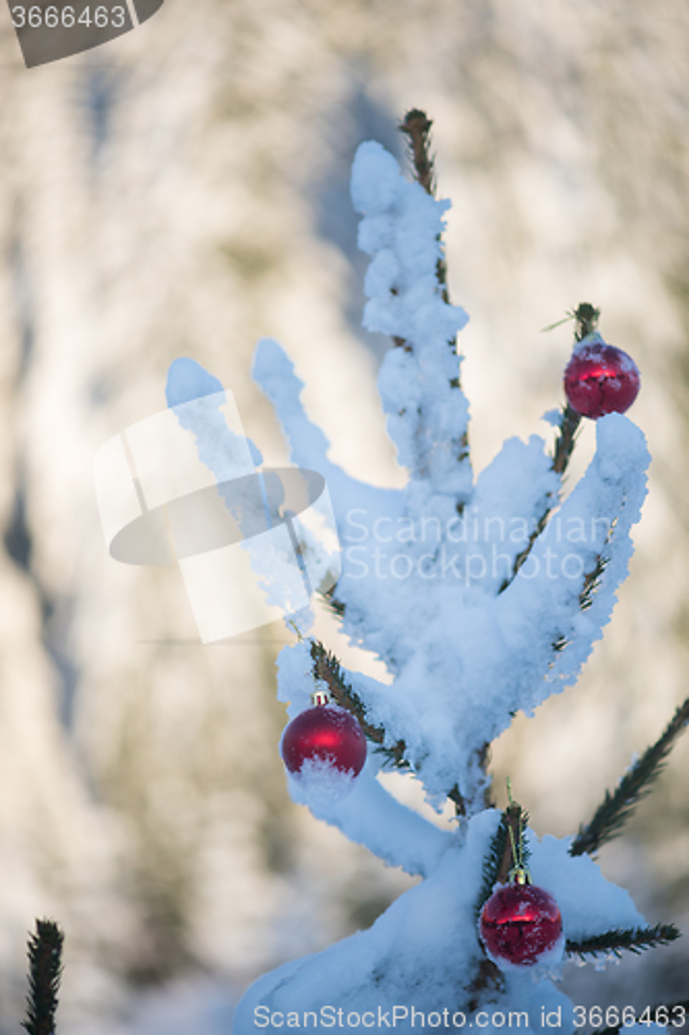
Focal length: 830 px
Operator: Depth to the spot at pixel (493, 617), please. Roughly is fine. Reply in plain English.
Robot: Depth: 0.62 m.
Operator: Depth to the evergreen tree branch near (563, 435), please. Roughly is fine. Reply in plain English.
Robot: Depth: 0.70 m.
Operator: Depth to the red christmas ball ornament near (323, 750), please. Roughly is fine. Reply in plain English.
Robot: Depth: 0.51 m.
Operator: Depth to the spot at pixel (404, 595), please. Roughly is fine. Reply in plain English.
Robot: Depth: 0.65 m.
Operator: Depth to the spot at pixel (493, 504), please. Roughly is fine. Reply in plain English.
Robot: Depth: 0.67 m.
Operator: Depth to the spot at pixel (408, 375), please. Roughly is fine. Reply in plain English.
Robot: Depth: 0.64 m.
